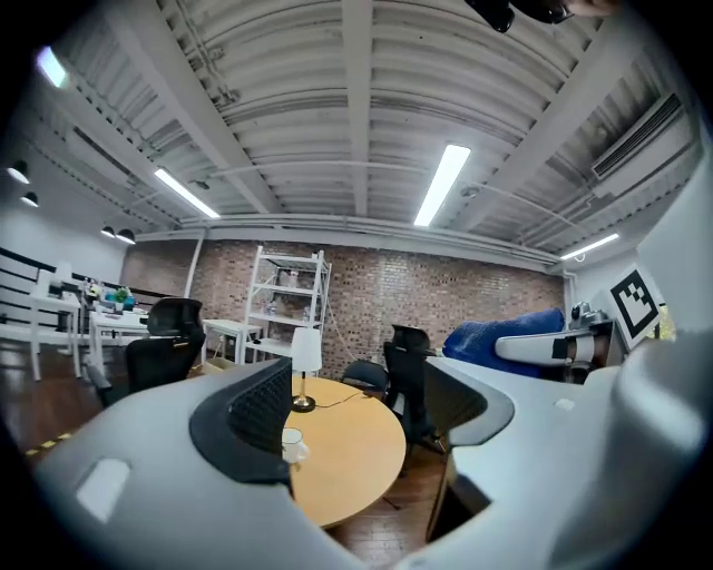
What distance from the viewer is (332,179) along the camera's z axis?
2.13 meters

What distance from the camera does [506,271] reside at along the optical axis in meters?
2.74

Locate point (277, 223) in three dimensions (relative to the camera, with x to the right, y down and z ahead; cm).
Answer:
(-138.6, -97.9, 266.3)

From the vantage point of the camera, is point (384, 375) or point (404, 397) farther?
point (384, 375)

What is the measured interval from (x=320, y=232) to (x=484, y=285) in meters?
3.18

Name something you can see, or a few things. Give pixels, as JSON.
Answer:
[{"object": "mug", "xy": [294, 442]}]

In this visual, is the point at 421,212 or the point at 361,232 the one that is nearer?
the point at 421,212

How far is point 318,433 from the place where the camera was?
0.49 meters

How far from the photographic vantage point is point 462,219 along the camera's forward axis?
7.651 ft

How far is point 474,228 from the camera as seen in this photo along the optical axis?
2521mm

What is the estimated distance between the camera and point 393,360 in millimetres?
1215

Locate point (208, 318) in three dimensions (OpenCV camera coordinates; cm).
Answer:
(-298.0, 78.4, 266.3)

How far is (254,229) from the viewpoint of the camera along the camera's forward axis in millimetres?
3005

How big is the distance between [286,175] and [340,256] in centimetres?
152.4

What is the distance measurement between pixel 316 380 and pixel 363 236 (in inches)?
92.69

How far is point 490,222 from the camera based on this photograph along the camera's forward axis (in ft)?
7.29

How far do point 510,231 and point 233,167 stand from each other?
428.0 centimetres

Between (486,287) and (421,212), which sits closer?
(421,212)
